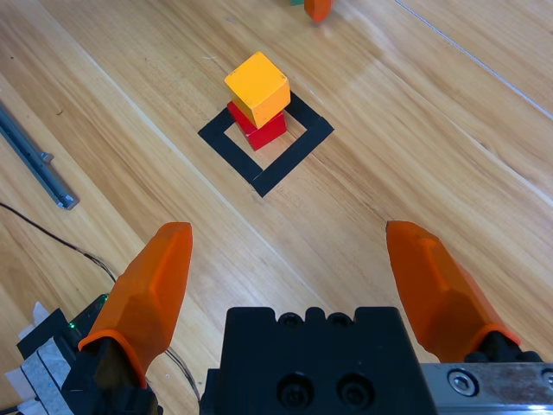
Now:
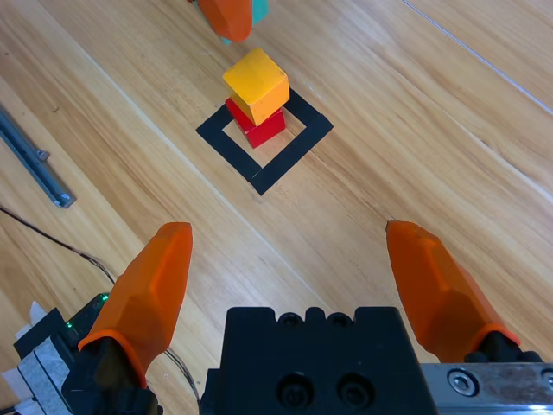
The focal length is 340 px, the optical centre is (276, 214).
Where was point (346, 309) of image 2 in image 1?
[346, 310]
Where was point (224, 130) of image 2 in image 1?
[225, 132]
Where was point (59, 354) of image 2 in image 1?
[62, 354]
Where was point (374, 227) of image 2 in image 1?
[374, 229]
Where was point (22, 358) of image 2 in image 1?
[25, 358]
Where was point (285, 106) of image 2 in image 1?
[286, 109]
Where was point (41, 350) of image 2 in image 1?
[44, 350]
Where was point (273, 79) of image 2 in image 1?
[274, 82]
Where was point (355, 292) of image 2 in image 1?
[355, 293]
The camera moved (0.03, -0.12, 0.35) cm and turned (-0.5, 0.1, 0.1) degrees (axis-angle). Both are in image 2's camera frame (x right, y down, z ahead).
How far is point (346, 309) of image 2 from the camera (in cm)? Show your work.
In image 1: (346, 310)
Lens distortion: small
With the camera's turn undone = (346, 310) rotated by (0.5, -0.1, -0.1) degrees = (345, 307)
Parallax in y = 307 - 309 = -2 px, too small to triangulate
Depth: about 31.3 cm
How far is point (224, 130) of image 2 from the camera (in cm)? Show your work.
In image 1: (225, 132)
Lens distortion: small
With the camera's turn undone = (225, 132) rotated by (0.5, -0.1, -0.1) degrees = (224, 129)
Parallax in y = 129 - 130 = -1 px, too small to triangulate
Depth: about 35.5 cm
